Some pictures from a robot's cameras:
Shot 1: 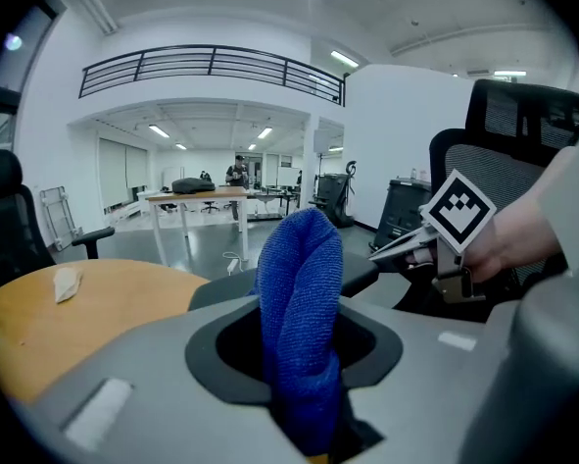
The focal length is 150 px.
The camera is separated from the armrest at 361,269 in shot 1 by 0.2 meters.
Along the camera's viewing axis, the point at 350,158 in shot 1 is 3.0 meters out.
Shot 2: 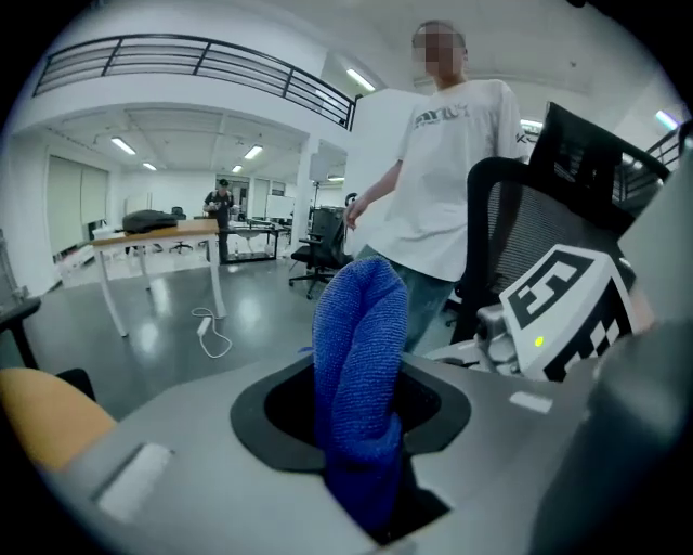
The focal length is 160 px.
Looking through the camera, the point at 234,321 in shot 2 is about 1.2 meters away.
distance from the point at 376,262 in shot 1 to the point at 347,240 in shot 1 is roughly 2.3 meters
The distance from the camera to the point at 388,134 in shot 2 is 2.4 meters.
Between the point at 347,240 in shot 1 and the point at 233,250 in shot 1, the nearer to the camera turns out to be the point at 233,250 in shot 1.
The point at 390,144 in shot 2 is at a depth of 2.4 meters.
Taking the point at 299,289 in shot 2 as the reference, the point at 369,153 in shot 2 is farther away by 0.8 meters.
